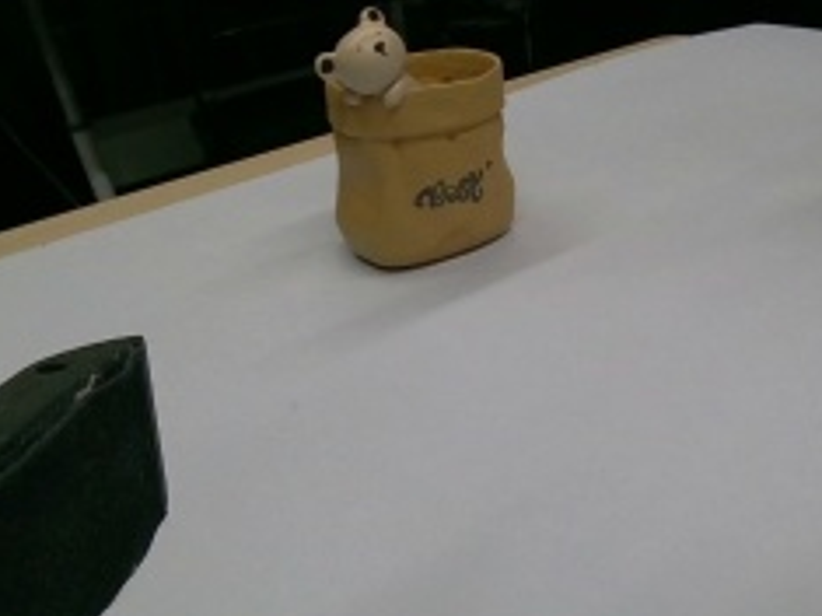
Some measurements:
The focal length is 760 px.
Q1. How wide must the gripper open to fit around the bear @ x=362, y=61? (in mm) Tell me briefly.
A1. My estimate is 29 mm.

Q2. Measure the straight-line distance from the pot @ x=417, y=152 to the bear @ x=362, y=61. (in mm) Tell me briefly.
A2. Estimated: 43 mm.

